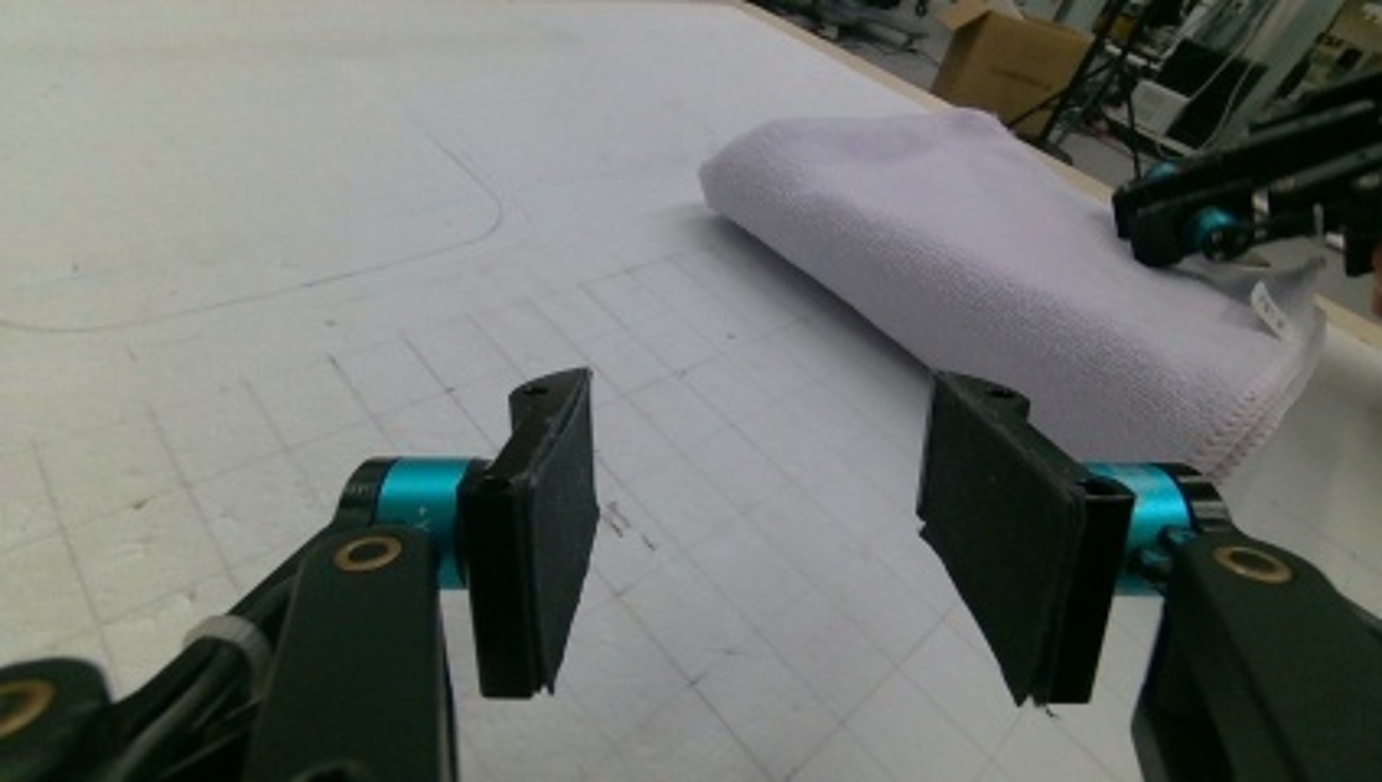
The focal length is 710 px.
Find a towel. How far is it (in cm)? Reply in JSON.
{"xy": [907, 203], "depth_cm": 25.2}
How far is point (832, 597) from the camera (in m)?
0.161
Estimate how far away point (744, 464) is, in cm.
18.6
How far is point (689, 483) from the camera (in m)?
0.176
